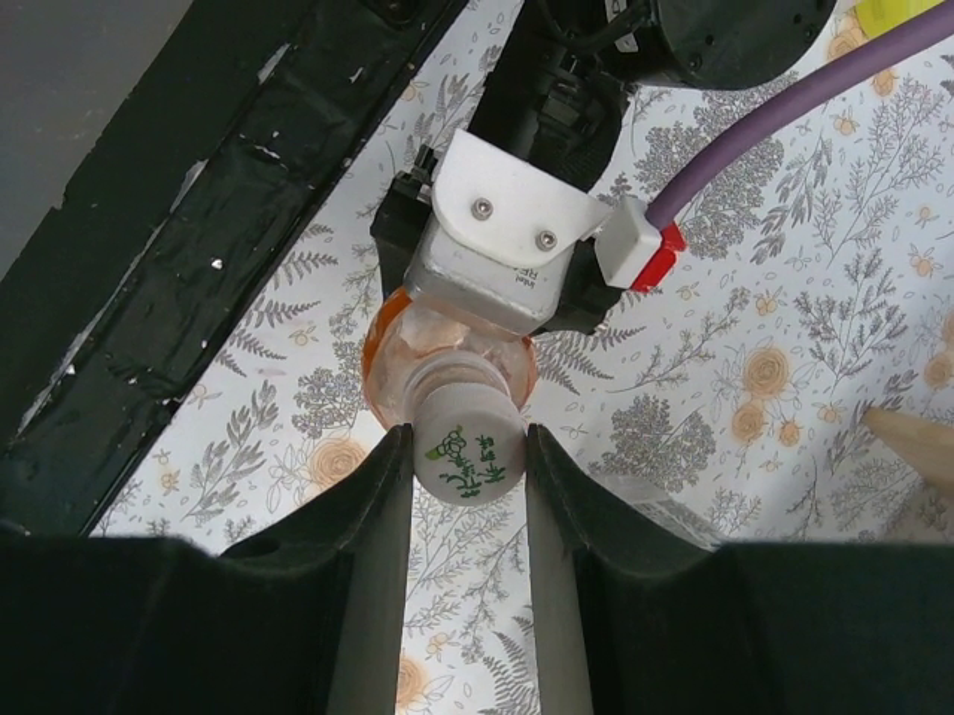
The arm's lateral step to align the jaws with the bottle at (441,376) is 0.008 meters left.
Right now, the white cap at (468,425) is 0.014 meters from the gripper tips.
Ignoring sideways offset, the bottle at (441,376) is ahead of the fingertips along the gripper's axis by 0.014 meters.
